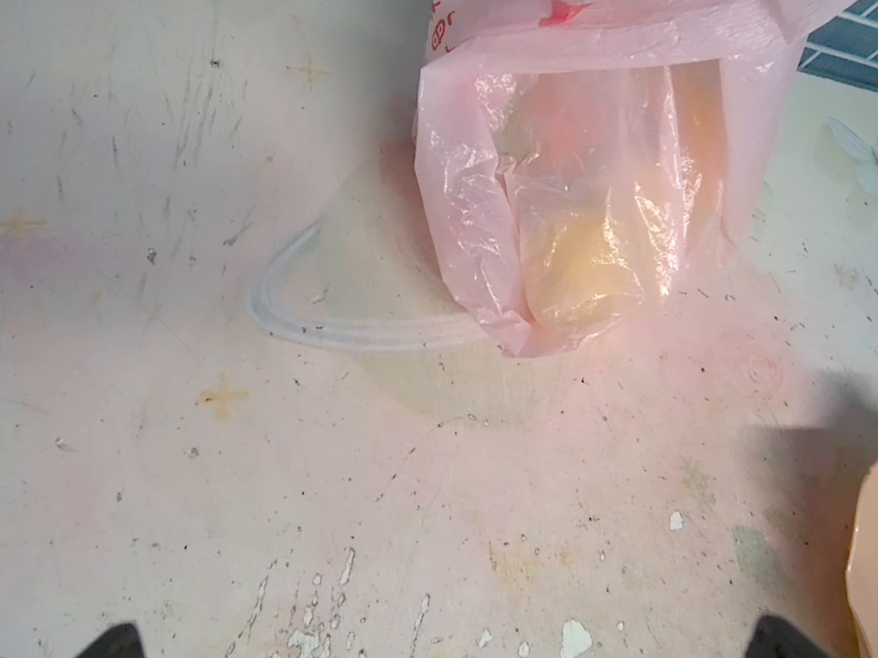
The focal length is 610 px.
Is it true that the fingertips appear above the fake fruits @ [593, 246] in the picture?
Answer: No.
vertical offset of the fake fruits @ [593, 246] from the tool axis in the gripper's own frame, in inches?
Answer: It's 1.6 in down in the gripper's frame.
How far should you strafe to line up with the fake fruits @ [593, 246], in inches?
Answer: Around 3.4 in to the right.
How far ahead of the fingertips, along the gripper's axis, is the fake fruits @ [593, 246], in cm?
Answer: The fake fruits @ [593, 246] is 24.4 cm ahead.
